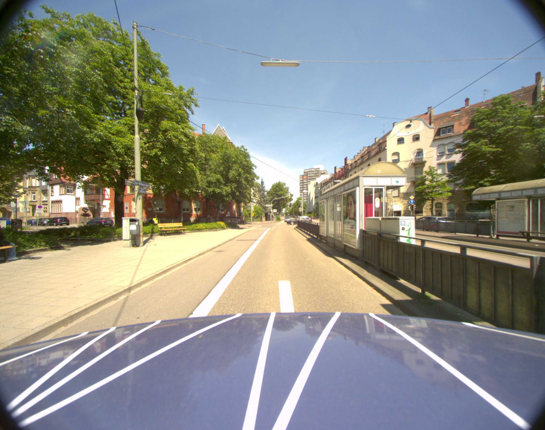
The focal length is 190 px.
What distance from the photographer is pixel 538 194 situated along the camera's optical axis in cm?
789

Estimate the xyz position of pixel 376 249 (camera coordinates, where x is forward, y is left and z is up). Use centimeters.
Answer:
(471, -252, -79)

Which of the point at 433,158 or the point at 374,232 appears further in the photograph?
the point at 433,158

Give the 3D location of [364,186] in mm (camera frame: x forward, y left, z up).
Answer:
(5575, -2634, 895)

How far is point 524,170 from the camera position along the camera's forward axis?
15.4 m

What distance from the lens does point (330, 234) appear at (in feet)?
29.4

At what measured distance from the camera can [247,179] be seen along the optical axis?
71.5 ft

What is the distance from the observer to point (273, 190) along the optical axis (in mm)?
70912

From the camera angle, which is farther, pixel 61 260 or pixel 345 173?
pixel 345 173

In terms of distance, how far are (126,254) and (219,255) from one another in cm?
363

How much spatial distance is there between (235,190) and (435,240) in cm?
1771

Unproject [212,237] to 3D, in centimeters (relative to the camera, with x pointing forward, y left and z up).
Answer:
(1383, 439, -151)

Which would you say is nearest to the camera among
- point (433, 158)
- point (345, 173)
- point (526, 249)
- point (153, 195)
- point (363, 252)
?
point (363, 252)

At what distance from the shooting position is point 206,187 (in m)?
20.9

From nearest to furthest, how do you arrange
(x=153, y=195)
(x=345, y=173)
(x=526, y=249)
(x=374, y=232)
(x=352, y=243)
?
(x=374, y=232) < (x=352, y=243) < (x=526, y=249) < (x=153, y=195) < (x=345, y=173)

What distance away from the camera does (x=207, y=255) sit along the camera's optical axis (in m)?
8.33

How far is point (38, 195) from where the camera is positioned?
45.2 m

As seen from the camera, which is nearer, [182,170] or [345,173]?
[182,170]

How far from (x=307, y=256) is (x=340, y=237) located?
1521 millimetres

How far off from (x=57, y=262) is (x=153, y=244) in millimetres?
4052

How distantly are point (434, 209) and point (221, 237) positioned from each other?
39048mm

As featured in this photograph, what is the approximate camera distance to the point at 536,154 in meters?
17.0

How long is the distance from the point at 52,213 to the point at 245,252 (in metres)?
59.3
